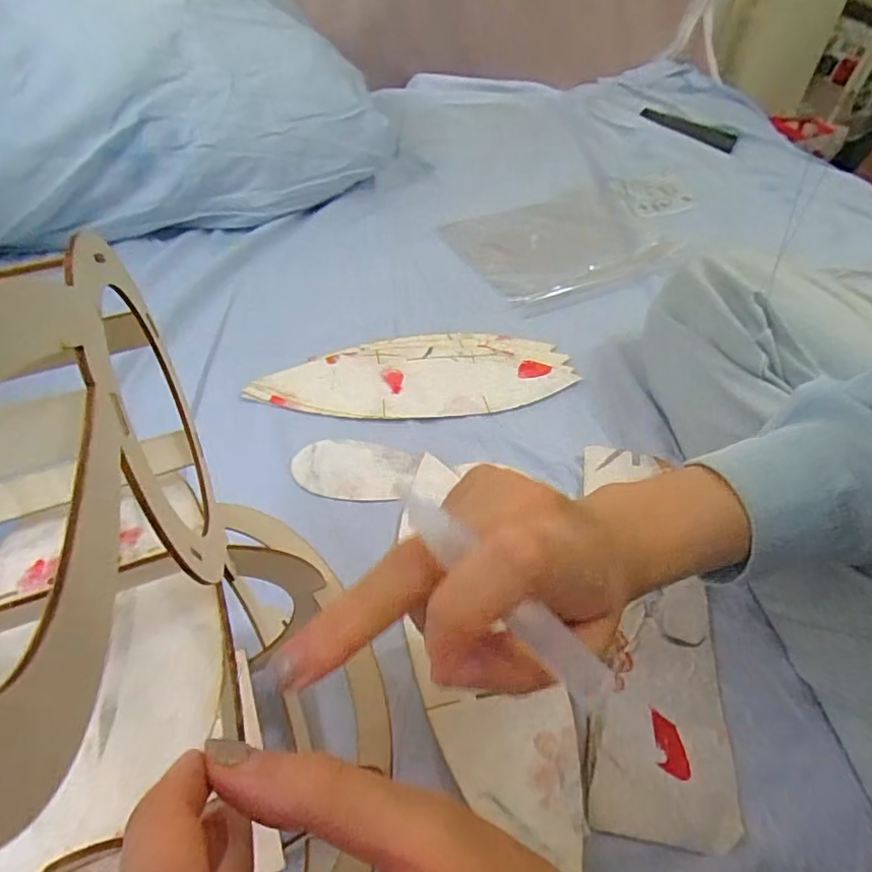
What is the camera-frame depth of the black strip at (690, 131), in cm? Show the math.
Edges: (645, 107), (735, 145)
True size across the line of sight ~ 16.1 cm
Apparent size = sqrt((735 - 645)**2 + (145 - 107)**2) = 98 px
Focal length ~ 570 px
Distance = focal length * true size / apparent size = 570 * 16.1 / 98 = 93.6 cm
